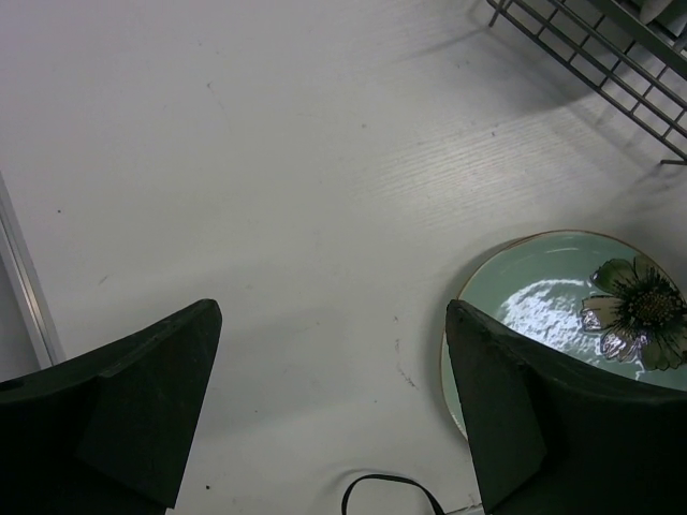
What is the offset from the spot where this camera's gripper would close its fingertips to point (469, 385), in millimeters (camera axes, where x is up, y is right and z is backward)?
(-19, 42, 27)

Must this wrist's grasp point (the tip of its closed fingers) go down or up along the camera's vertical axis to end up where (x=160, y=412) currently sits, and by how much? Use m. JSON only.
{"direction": "down", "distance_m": 0.021}

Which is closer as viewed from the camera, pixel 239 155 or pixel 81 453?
pixel 81 453

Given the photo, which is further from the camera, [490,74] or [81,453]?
[490,74]

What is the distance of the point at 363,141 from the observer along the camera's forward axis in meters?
0.322

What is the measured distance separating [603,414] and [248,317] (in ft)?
0.975

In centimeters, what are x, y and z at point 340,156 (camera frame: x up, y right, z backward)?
(8.3, -0.4, -32.3)

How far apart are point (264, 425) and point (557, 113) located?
33.7 centimetres

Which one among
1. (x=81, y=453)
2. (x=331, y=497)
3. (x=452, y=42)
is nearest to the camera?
(x=81, y=453)

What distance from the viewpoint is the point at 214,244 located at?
328 mm

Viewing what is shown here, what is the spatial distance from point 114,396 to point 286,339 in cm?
25.2

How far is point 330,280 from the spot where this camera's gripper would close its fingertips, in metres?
0.181

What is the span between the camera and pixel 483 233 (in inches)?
12.86

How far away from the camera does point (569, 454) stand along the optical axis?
0.222 feet

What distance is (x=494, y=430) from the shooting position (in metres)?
0.102

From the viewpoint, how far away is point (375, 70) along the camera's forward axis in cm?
31.8

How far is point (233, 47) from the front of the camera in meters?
0.318

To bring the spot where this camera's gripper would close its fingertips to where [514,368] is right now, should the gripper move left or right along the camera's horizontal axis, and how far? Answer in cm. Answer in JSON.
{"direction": "right", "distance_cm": 4.2}

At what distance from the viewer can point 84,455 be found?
2.91 inches

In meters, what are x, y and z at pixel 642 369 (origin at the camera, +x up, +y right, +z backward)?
(-0.084, 0.233, -0.326)

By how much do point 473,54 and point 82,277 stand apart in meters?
0.352

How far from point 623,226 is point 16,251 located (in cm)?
47.9

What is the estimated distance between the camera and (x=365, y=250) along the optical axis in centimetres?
32.8

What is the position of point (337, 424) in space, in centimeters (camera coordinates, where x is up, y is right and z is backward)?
(-13.0, -0.7, -33.8)

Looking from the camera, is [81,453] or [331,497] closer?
[81,453]

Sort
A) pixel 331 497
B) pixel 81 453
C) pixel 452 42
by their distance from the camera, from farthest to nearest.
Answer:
pixel 331 497, pixel 452 42, pixel 81 453

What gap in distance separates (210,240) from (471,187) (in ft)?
0.680
